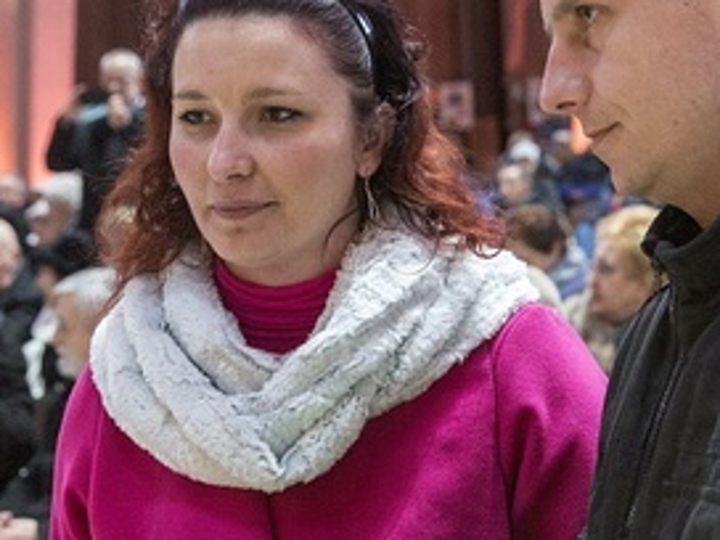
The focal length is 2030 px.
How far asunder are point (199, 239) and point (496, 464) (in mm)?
465

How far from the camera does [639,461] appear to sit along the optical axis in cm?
168

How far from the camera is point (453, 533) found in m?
2.05

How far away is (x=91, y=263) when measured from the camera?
25.4 feet

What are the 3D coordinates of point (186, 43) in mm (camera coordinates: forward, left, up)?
(2198, 187, 243)

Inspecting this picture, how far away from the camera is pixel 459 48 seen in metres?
18.9

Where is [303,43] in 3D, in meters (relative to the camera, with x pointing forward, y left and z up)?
(2.16, 0.06, 0.24)

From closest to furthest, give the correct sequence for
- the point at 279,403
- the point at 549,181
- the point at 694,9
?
the point at 694,9, the point at 279,403, the point at 549,181

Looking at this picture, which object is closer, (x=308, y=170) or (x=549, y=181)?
(x=308, y=170)

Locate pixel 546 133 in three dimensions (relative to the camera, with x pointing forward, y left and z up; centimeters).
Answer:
(1491, -137, 100)

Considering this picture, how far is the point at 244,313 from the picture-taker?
2.24 metres

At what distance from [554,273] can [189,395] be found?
4730mm

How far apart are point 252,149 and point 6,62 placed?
37.5ft

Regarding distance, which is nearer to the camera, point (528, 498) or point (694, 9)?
point (694, 9)

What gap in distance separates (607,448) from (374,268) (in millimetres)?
464

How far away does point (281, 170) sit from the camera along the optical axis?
2140mm

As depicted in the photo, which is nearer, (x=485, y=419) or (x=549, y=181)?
(x=485, y=419)

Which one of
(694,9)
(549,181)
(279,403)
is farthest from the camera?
(549,181)

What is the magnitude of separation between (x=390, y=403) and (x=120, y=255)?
1.48 feet

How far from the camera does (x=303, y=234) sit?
2.17 meters

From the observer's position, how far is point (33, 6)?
13.2 m

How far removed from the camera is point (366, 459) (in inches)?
83.0

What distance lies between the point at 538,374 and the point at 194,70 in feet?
1.61
